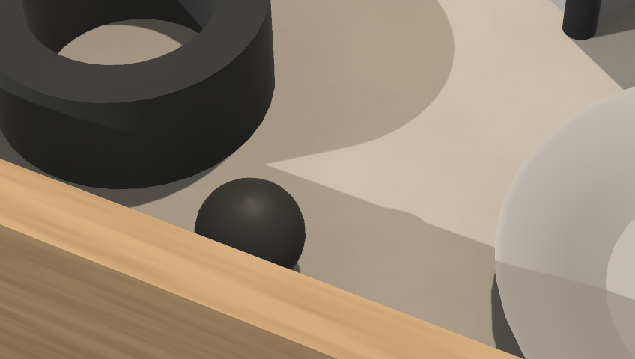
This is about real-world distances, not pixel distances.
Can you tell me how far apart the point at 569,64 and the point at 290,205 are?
0.155 m

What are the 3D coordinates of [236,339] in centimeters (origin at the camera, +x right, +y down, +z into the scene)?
(-2.1, 4.2, 39.8)

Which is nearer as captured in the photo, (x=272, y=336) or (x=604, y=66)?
(x=272, y=336)

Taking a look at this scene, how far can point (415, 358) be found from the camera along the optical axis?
1.253 ft

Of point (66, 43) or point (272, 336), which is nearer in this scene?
point (272, 336)

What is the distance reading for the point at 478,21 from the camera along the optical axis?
644 mm

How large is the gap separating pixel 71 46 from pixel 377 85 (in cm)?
13.0

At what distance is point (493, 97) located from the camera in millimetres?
615

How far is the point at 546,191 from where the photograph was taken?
559 mm

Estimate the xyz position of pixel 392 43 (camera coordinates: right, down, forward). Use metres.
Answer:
(0.031, -0.057, 0.636)

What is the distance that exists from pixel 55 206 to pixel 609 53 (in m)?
0.293

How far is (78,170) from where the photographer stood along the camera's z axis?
58.2 cm

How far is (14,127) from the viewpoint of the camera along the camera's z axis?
0.586 m

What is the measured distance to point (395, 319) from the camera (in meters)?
0.390

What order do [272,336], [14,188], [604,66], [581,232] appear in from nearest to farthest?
[272,336] < [14,188] < [581,232] < [604,66]

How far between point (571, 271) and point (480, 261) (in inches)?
1.37

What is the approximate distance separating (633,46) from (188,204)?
19.8cm

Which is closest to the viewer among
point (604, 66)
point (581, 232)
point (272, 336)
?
point (272, 336)

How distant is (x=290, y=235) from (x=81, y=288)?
12.8cm

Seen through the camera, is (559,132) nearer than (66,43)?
Yes

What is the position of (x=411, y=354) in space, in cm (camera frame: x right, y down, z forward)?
(2.4, 4.4, 38.3)

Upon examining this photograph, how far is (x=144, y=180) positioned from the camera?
1.915ft

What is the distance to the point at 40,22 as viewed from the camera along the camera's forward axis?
2.013ft
